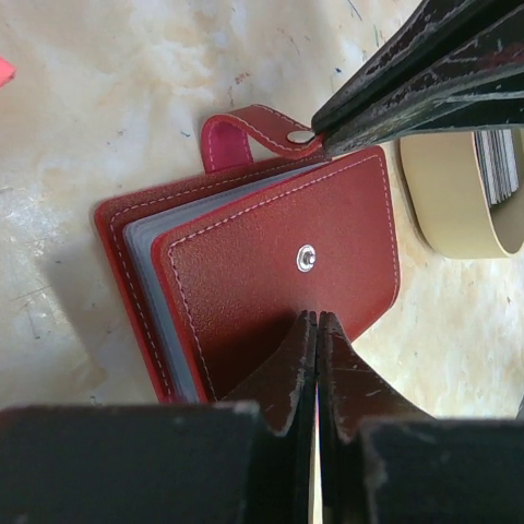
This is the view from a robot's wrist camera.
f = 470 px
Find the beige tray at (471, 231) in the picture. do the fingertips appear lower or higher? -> lower
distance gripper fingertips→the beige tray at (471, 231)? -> 125 mm
